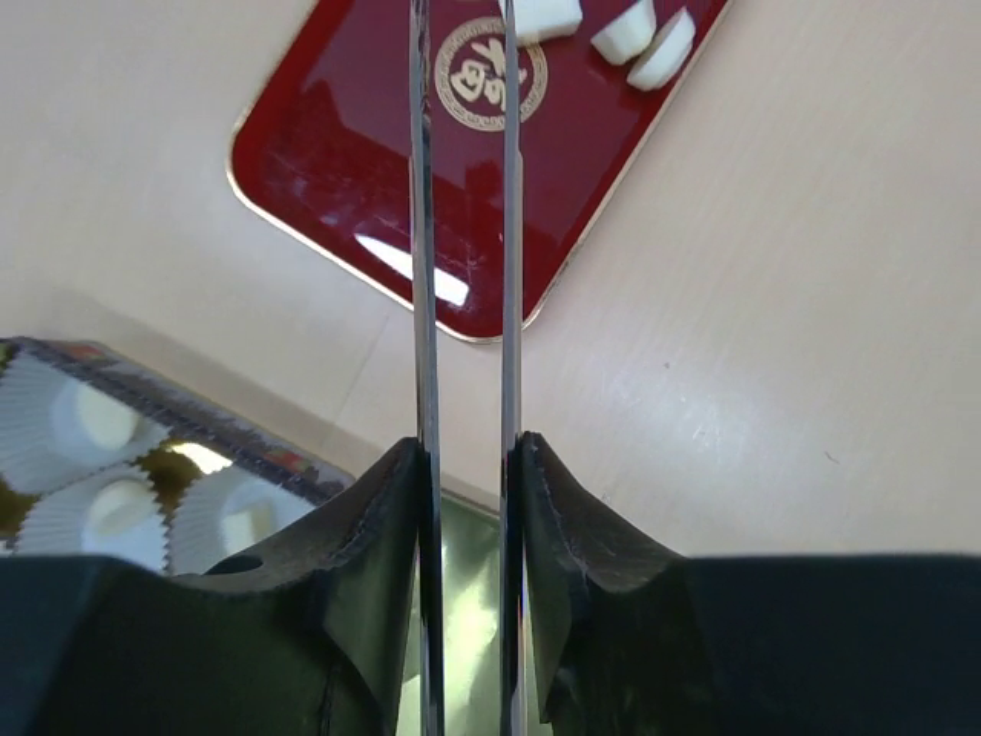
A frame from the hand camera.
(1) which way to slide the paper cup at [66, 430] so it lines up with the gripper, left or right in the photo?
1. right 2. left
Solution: 1
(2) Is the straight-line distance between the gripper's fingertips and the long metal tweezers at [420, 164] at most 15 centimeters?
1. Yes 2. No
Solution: 2
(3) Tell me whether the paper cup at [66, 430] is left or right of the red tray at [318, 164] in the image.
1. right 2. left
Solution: 2
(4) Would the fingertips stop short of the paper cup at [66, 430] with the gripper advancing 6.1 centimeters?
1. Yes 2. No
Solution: 1
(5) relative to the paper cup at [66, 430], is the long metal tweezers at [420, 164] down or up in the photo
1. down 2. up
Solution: 2
